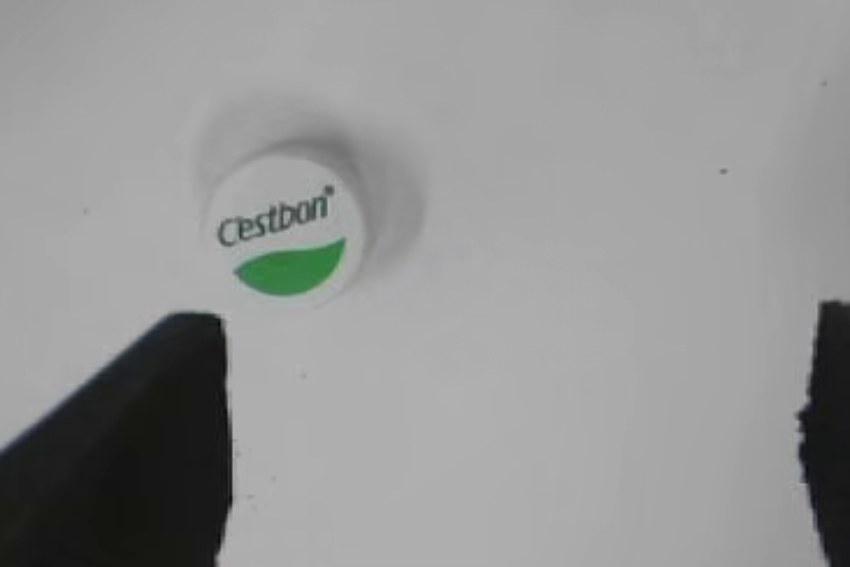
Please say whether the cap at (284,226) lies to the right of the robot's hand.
no
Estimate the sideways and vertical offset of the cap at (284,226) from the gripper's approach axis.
left by 0.045 metres; down by 0.031 metres
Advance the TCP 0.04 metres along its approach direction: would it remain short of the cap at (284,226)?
yes
